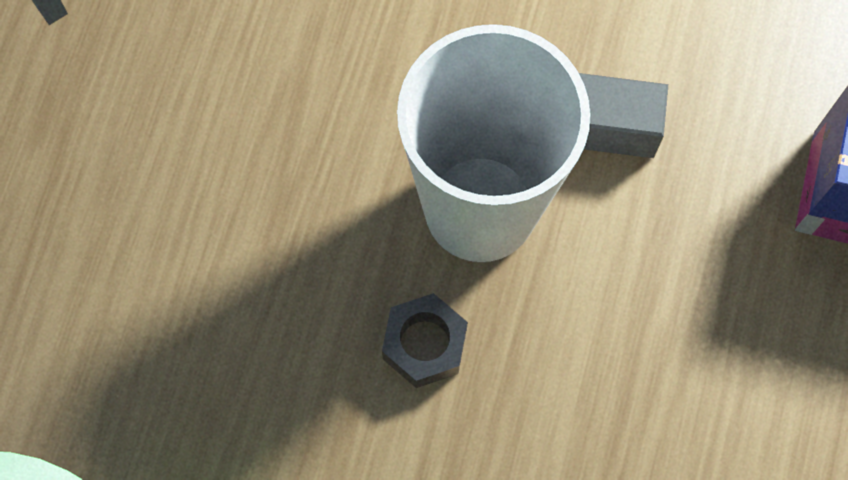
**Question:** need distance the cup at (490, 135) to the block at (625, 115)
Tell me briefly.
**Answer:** Around 5.7 centimeters.

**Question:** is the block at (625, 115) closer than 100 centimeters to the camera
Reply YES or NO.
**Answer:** YES

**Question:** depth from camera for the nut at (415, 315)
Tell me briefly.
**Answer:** Depth: 60.2 centimeters.

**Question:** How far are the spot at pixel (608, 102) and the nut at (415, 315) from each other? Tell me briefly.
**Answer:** Estimated: 12.0 centimeters.

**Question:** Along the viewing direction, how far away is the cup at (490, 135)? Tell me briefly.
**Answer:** 61.1 centimeters or so.

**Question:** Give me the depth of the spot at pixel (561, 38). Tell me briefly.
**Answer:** Its depth is about 65.3 centimeters.

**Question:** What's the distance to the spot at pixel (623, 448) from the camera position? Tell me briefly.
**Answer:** 60.1 centimeters, roughly.

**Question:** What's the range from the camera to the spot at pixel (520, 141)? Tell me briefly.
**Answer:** The spot at pixel (520, 141) sits about 60.4 centimeters away.

